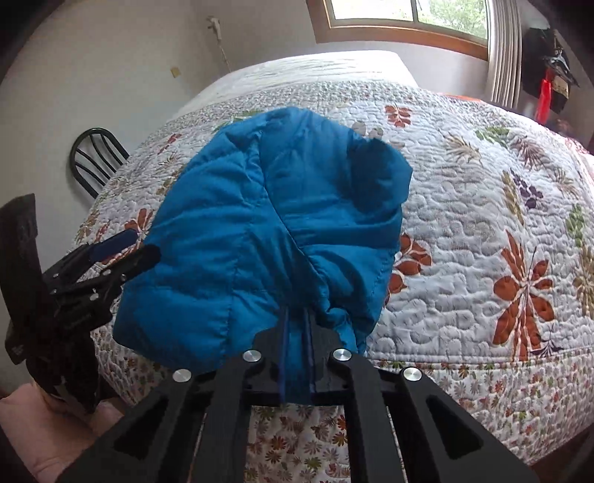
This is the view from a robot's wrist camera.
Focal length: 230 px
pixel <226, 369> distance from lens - 6.8 cm.
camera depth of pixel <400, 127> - 32.0 cm.
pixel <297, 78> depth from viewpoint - 59.9 cm.
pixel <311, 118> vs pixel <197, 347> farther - Pixel <311, 118>.
